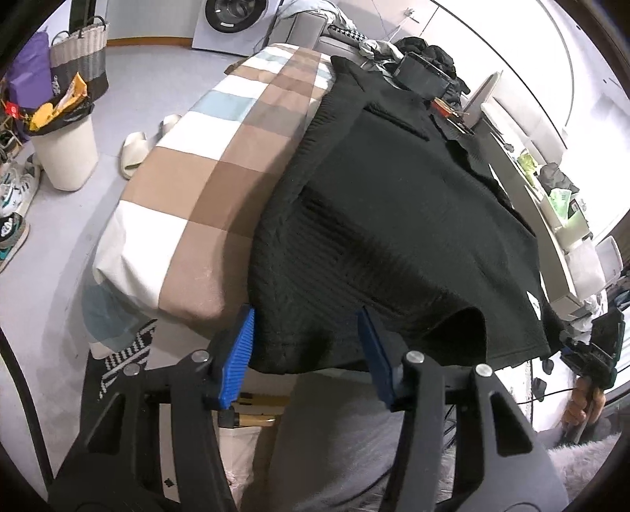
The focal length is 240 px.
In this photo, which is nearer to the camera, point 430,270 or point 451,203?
point 430,270

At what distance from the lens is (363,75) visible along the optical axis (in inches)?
18.14

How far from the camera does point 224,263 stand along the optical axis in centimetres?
17.4

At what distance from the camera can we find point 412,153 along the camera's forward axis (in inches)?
13.12

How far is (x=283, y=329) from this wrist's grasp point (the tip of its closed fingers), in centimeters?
1.9

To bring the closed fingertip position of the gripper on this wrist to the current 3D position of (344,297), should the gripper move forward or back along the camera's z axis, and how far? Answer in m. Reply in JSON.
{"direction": "forward", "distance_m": 0.039}

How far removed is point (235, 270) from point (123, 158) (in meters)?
0.984

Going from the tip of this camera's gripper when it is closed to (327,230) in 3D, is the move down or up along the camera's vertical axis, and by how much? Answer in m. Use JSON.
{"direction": "up", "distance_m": 0.049}

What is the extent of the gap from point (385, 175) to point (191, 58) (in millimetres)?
2162

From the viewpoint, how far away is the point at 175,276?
15.5 centimetres

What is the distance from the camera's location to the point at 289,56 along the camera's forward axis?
1.523 feet

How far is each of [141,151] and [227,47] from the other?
1555 mm

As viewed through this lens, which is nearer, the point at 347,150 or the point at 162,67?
the point at 347,150

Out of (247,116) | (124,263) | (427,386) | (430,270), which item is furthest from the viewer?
(247,116)

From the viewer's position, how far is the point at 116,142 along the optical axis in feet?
2.640

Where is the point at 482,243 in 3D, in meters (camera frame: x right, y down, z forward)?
(0.257, -0.008, 0.295)

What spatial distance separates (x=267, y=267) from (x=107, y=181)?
1009 mm

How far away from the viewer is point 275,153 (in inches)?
9.86

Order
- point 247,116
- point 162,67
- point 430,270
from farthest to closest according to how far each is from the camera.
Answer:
point 162,67 > point 247,116 > point 430,270

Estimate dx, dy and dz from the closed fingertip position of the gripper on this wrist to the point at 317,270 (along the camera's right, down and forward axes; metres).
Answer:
(0.007, -0.019, 0.043)

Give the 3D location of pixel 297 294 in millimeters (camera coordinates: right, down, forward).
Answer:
(-8, 30, 157)

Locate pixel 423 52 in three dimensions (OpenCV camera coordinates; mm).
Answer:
(1151, -1955, 1645)

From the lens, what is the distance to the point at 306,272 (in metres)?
0.169

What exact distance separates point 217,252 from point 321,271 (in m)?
0.079

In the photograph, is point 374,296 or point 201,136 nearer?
point 374,296

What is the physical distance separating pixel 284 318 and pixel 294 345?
0.018 meters

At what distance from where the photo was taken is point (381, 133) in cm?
34.3
